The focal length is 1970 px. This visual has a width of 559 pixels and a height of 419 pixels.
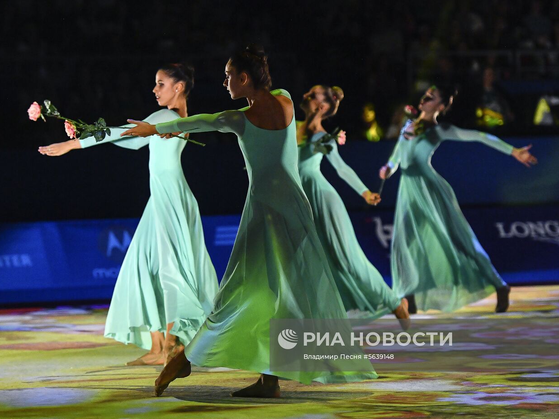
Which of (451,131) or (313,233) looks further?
(451,131)

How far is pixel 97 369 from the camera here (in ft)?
41.8

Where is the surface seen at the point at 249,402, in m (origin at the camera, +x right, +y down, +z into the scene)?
(-0.15, 1.00, 10.19)

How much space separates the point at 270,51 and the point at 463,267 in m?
7.90

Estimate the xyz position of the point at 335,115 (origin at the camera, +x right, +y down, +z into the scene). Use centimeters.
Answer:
(69, -117, 2447)

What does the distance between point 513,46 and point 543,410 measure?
1796cm

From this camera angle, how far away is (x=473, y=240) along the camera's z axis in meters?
17.5

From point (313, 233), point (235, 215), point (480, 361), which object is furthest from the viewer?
point (235, 215)

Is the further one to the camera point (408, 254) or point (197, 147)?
point (197, 147)

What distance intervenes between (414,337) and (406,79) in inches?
390

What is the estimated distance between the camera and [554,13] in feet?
93.3

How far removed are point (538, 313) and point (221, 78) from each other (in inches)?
276

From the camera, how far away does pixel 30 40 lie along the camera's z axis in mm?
25921

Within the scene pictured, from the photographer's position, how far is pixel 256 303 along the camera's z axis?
33.5 feet

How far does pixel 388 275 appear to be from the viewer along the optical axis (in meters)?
22.7

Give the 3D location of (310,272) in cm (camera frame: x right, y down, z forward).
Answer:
(16, 33, 1027)

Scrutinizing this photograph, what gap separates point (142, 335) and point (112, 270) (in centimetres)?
770

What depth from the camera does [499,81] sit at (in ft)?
80.0

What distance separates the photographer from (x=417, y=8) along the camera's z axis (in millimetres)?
28182

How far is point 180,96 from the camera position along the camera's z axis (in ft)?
44.4

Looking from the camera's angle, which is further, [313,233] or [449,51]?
[449,51]

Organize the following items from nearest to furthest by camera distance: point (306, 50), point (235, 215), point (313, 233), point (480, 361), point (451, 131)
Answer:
point (313, 233) < point (480, 361) < point (451, 131) < point (235, 215) < point (306, 50)

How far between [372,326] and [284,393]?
5.97 m
